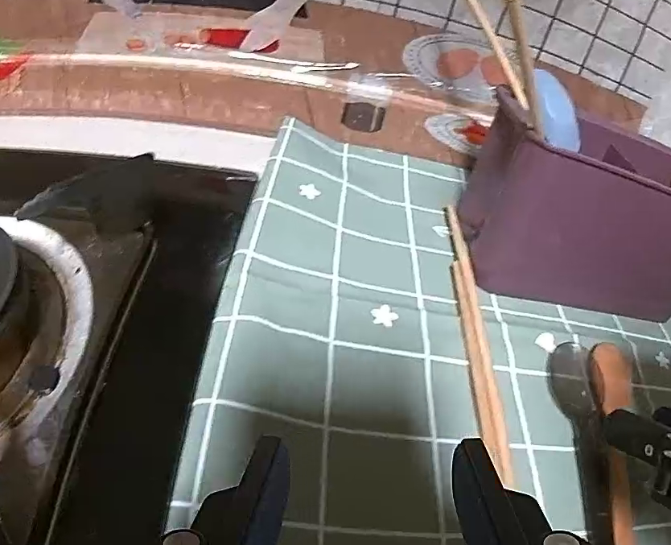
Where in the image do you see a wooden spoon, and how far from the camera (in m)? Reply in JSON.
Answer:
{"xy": [609, 373], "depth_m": 0.249}

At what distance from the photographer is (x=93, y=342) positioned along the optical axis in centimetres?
20.2

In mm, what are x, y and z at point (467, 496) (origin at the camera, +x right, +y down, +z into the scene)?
(28, 49, 97)

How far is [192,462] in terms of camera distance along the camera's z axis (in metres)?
0.177

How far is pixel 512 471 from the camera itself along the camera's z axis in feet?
0.662

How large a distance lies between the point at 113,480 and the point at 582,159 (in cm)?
26.3

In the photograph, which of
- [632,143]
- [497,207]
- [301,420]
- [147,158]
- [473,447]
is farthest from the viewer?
[632,143]

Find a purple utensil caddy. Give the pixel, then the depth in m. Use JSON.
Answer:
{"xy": [595, 227], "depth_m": 0.260}

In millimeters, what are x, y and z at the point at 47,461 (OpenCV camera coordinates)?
(-111, 68, 155)

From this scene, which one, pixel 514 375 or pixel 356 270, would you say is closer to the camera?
pixel 514 375

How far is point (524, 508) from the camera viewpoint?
8.3 centimetres

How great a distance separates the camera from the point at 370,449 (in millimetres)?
202

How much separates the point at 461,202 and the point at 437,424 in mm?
176

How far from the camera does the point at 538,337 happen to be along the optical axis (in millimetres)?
274

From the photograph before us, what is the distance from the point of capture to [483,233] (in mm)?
291

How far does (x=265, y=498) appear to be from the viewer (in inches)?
3.56

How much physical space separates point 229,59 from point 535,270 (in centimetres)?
28.2

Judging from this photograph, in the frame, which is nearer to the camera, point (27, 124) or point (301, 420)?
point (301, 420)

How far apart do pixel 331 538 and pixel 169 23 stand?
1.240 feet
